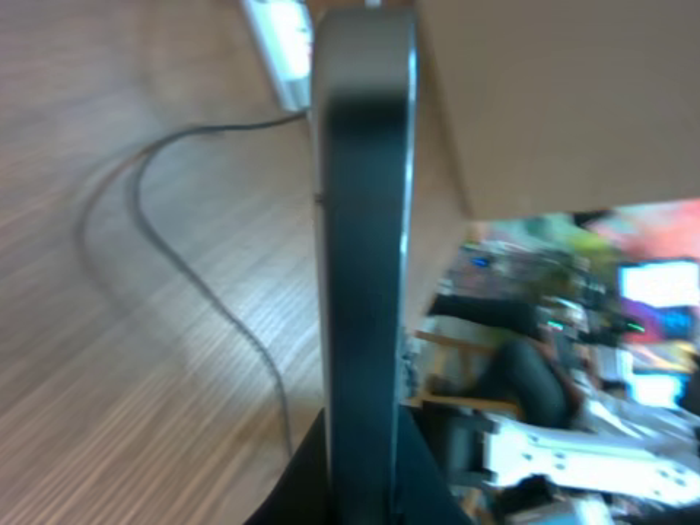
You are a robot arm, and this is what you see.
greater camera distance (the surface at <120, 41>, the surface at <632, 309>)	The surface at <632, 309>
greater camera distance (the surface at <498, 468>, the surface at <164, 423>)	The surface at <498, 468>
greater camera distance (the surface at <543, 474>, the surface at <187, 175>)	The surface at <543, 474>
